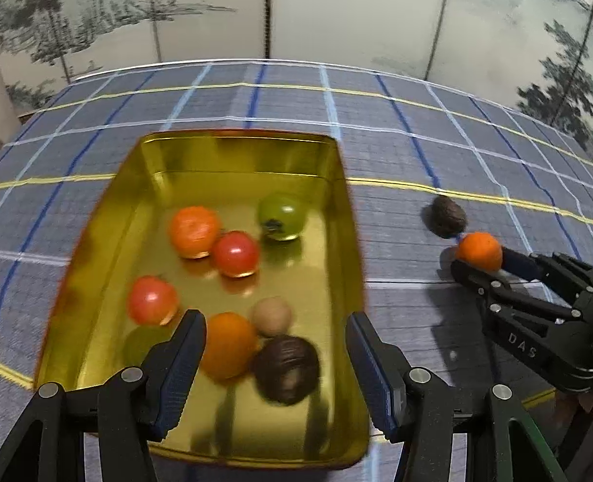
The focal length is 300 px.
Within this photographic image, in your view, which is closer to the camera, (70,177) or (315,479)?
(315,479)

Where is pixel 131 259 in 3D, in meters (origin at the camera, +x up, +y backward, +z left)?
(-0.015, -0.207, 0.127)

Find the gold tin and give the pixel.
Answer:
(336, 220)

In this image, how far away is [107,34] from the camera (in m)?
0.783

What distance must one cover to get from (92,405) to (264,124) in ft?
1.088

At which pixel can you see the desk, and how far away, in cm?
(30,211), 22.7 cm

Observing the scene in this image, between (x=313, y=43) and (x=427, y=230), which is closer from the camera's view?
(x=427, y=230)

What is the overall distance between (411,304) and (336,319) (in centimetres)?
5.9

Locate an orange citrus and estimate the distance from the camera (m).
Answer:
(194, 231), 0.195 m

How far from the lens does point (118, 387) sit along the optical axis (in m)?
0.063

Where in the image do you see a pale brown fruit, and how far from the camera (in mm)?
[271, 316], 170 mm

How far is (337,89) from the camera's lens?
1.363ft

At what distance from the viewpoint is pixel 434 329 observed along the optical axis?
19.4cm

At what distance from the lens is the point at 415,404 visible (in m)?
0.069

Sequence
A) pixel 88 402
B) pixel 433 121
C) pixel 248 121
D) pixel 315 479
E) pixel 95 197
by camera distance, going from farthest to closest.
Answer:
pixel 433 121, pixel 248 121, pixel 95 197, pixel 315 479, pixel 88 402

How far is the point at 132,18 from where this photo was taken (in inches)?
29.61

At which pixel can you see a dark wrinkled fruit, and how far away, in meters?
[285,369], 0.145 meters

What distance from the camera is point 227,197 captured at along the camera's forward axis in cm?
25.4

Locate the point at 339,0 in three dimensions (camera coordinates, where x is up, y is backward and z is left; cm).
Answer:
(64.9, -61.2, -13.3)

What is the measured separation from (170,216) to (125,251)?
0.050m

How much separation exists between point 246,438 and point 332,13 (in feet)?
2.970

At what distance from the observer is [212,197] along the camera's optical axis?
0.253 metres
